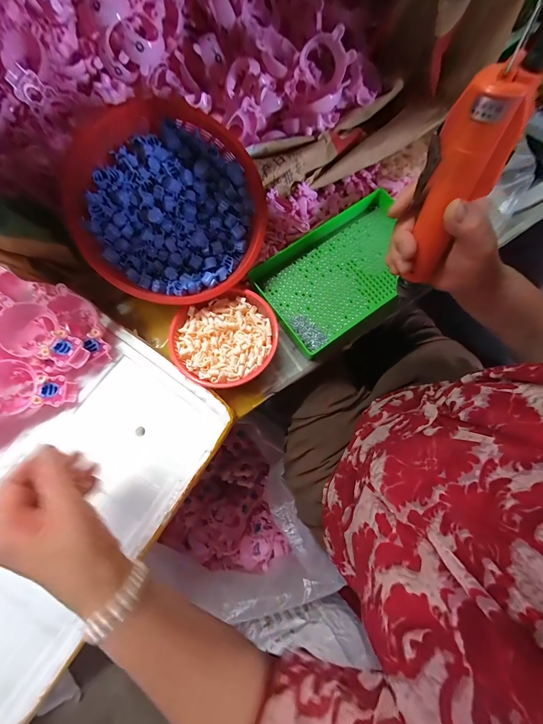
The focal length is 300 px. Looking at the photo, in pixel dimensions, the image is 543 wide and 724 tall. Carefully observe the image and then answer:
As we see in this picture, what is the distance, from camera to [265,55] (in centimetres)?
38.9

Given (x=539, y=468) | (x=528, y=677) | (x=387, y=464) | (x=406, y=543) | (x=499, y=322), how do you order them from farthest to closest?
1. (x=499, y=322)
2. (x=387, y=464)
3. (x=406, y=543)
4. (x=539, y=468)
5. (x=528, y=677)

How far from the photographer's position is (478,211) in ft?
0.725

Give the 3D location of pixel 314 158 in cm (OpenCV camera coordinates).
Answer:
(6.1, -29.2, 42.6)

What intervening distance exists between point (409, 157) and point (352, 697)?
619mm

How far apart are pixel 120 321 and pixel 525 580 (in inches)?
18.78

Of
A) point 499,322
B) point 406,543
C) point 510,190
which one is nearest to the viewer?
point 406,543

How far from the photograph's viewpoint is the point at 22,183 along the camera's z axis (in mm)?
374

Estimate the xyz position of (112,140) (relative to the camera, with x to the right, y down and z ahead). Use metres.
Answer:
(-0.214, -0.299, 0.399)

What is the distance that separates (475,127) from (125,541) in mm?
473

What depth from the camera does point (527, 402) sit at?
0.244 meters

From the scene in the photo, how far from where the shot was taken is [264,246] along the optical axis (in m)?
0.408

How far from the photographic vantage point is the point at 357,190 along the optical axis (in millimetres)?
458

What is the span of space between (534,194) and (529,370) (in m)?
0.385

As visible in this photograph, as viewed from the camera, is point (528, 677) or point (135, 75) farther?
point (135, 75)

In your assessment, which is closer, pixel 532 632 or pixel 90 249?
pixel 532 632

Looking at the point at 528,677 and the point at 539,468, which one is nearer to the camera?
the point at 528,677

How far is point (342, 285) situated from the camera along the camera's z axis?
0.432m

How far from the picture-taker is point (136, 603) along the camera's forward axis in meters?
0.226

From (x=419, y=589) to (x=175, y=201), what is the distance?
0.446 metres

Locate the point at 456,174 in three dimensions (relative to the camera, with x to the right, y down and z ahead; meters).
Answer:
(0.129, -0.131, 0.208)

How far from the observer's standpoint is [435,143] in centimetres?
20.6

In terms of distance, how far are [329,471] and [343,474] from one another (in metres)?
0.028
